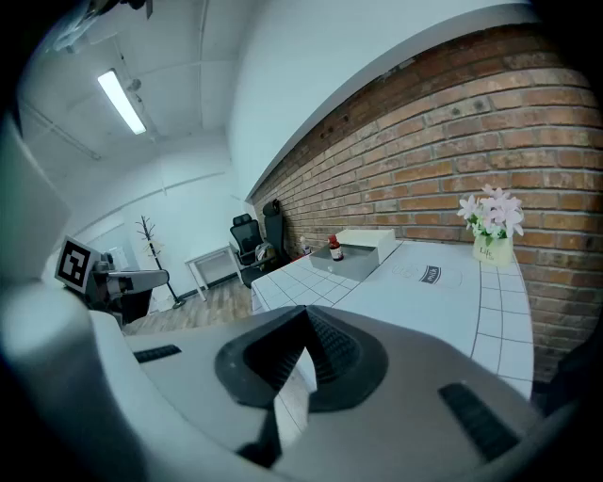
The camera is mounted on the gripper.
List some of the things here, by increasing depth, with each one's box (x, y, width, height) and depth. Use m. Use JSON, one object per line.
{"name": "gray box", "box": [309, 244, 70, 37], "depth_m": 0.515}
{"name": "red bottle", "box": [328, 235, 16, 26], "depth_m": 0.549}
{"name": "black office chair", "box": [241, 200, 49, 88], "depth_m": 1.578}
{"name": "small white table", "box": [185, 244, 58, 57], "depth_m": 2.195}
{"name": "black office chair", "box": [230, 214, 33, 51], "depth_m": 2.541}

